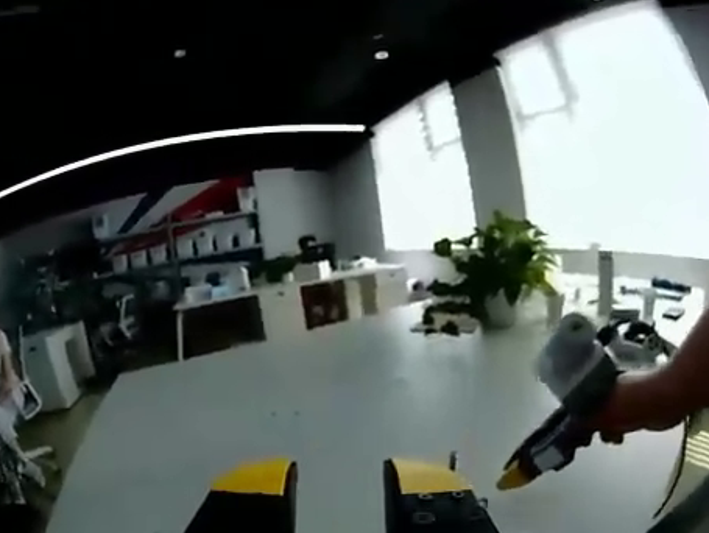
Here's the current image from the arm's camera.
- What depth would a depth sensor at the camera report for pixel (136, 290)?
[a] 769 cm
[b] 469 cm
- b
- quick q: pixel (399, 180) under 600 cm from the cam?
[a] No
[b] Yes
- b
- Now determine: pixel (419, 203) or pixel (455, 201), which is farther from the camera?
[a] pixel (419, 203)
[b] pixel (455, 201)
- a
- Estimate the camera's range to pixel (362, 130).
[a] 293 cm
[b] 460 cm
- b
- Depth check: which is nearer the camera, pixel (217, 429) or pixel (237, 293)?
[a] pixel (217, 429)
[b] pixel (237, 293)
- a
